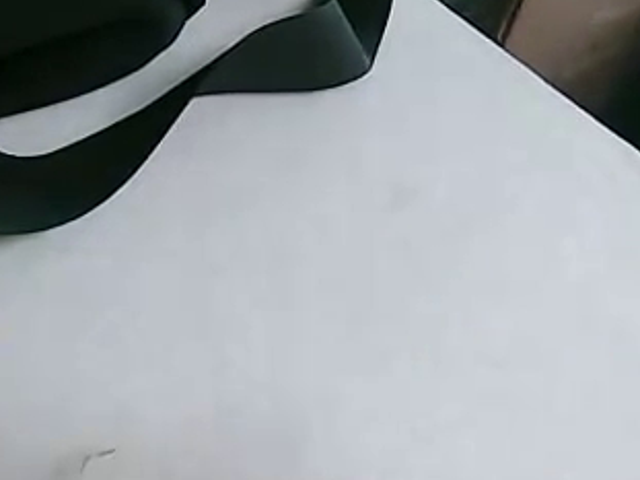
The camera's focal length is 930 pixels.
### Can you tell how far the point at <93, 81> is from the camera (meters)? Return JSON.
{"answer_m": 0.356}

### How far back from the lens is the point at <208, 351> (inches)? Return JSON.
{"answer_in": 11.6}

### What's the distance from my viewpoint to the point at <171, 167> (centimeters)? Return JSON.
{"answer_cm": 35.1}

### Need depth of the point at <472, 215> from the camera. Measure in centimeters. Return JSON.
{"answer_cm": 38.5}

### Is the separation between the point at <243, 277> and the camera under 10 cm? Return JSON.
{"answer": false}

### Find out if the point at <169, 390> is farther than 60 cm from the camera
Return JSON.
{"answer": false}

